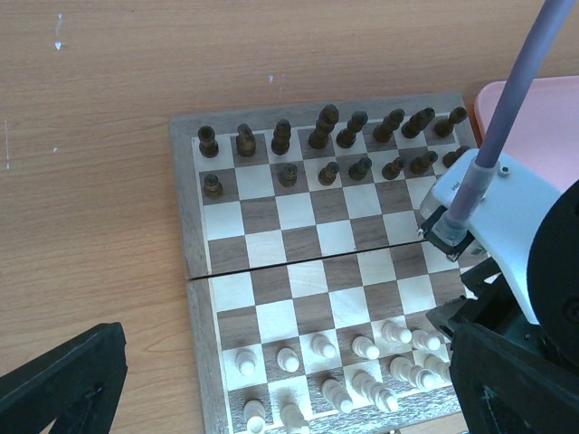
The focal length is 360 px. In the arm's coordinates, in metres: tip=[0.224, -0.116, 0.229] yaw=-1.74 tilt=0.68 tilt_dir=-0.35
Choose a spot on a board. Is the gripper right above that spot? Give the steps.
Board: at (288, 266)
Going straight down, the gripper lands at: (255, 319)
Offset right in the picture ≈ 0.026 m
Offset up in the picture ≈ 0.042 m
Picture right, in the arm's axes = (cos(yaw), sin(yaw)) = (cos(-1.74), sin(-1.74)) = (-0.168, -0.986)
Picture up, in the arm's axes = (-sin(yaw), cos(yaw)) = (0.986, -0.168)
Move = offset right × picture right + offset up × picture up = 0.026 × (-0.168, -0.986) + 0.042 × (0.986, -0.168) = (0.037, -0.033) m
Target = tip + move = (0.224, -0.116) + (0.037, -0.033) = (0.261, -0.149) m
Distance to move = √(0.037² + (-0.033)²) = 0.050 m
Lined up (within 0.02 m)? 0.050 ≥ 0.02, so no
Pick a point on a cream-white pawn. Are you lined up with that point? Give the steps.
Cream-white pawn: at (421, 377)
Going straight down, the gripper lands at: (255, 319)
Offset right in the picture ≈ 0.114 m
Offset up in the picture ≈ -0.039 m
Picture right, in the arm's axes = (cos(yaw), sin(yaw)) = (cos(-1.74), sin(-1.74)) = (-0.168, -0.986)
Picture up, in the arm's axes = (-sin(yaw), cos(yaw)) = (0.986, -0.168)
Move = offset right × picture right + offset up × picture up = 0.114 × (-0.168, -0.986) + (-0.039) × (0.986, -0.168) = (-0.058, -0.106) m
Target = tip + move = (0.224, -0.116) + (-0.058, -0.106) = (0.166, -0.222) m
Distance to move = √((-0.058)² + (-0.106)²) = 0.121 m
Lined up (within 0.02 m)? 0.121 ≥ 0.02, so no
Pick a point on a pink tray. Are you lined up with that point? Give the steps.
Pink tray: at (544, 139)
Going straight down, the gripper lands at: (255, 319)
Offset right in the picture ≈ 0.311 m
Offset up in the picture ≈ 0.184 m
Picture right, in the arm's axes = (cos(yaw), sin(yaw)) = (cos(-1.74), sin(-1.74)) = (-0.168, -0.986)
Picture up, in the arm's axes = (-sin(yaw), cos(yaw)) = (0.986, -0.168)
Move = offset right × picture right + offset up × picture up = 0.311 × (-0.168, -0.986) + 0.184 × (0.986, -0.168) = (0.129, -0.338) m
Target = tip + move = (0.224, -0.116) + (0.129, -0.338) = (0.353, -0.454) m
Distance to move = √(0.129² + (-0.338)²) = 0.362 m
Lined up (within 0.02 m)? 0.362 ≥ 0.02, so no
